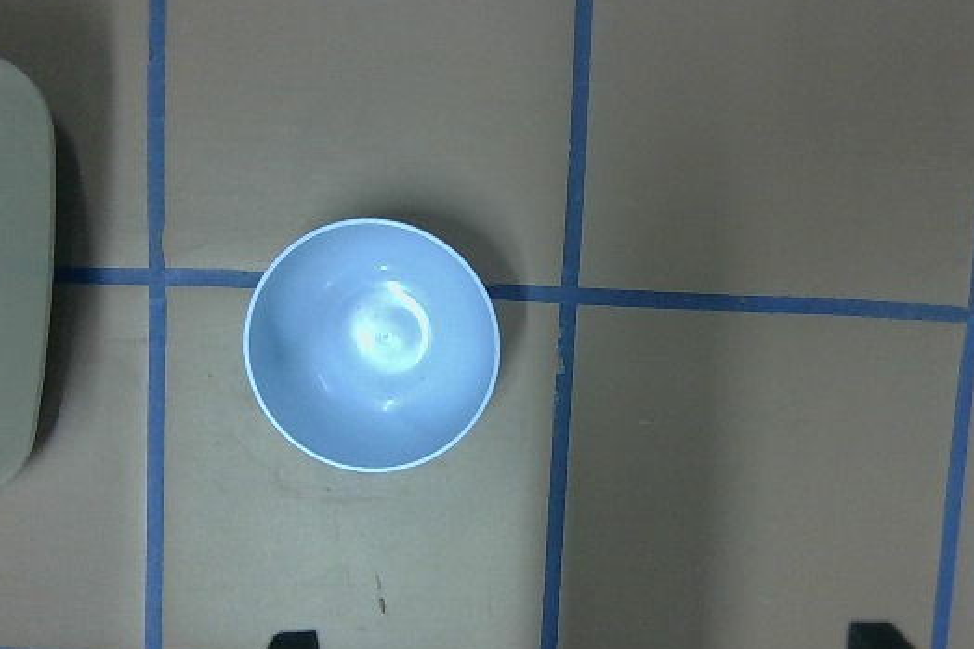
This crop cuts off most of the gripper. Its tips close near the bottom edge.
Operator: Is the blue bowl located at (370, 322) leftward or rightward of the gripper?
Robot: left
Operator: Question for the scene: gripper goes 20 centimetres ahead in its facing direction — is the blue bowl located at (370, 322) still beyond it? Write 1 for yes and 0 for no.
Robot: 1
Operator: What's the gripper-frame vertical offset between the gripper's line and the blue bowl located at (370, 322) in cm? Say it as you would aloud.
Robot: up by three centimetres
